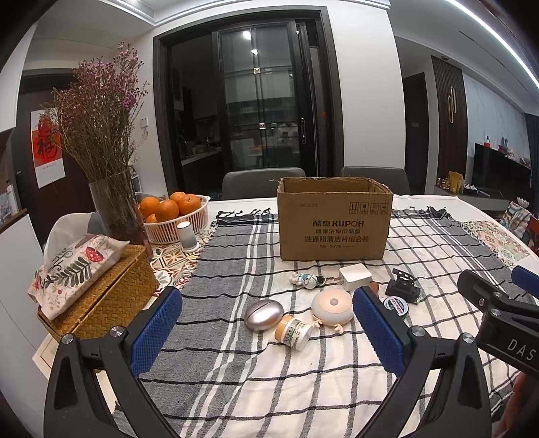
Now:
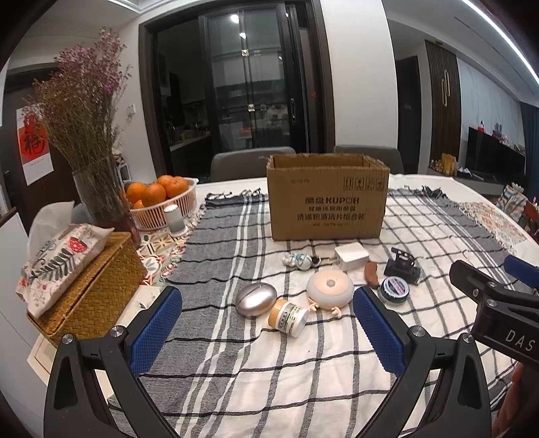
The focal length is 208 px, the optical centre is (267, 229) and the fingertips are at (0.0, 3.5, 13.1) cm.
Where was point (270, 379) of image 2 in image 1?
[274, 388]
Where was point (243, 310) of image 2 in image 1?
[251, 325]
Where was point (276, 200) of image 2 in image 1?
[286, 222]
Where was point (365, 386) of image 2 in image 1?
[362, 397]
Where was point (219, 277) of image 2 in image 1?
[229, 293]
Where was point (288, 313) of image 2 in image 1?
[293, 328]
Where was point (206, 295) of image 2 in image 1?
[217, 309]
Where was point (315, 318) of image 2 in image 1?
[318, 334]
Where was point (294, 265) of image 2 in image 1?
[300, 284]
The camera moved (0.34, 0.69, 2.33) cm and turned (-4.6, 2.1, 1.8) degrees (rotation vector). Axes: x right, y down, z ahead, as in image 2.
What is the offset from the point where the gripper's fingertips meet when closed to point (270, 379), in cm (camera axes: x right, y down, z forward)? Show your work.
In image 1: (274, 388)
Lens distortion: too large to triangulate
Depth by eye ≈ 19.2 cm
Right of the camera ≈ 0.3 cm
Down from the camera ≈ 17.3 cm
From the fingertips = (right, down, depth) - fingertips = (0.3, 17.3, 19.2) - (0.0, 3.5, 13.1) = (0.3, 13.8, 6.1) cm
Is that point where the fingertips would close? no
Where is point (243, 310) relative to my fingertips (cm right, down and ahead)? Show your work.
In image 1: (251, 325)
Lens distortion: small
Without the rotation = (251, 325) rotated by (4.6, -2.1, -1.8) degrees = (247, 306)
Parallax in x = 247 - 243 = 4 px, too small to triangulate
Depth by eye ≈ 26.8 cm
Right of the camera ≈ -3.3 cm
Down from the camera ≈ 11.2 cm
From the fingertips = (right, down, depth) - fingertips = (-3.3, 11.2, 26.8) - (0.0, 3.5, 13.1) = (-3.3, 7.7, 13.7) cm
Is that point where the fingertips would close? no
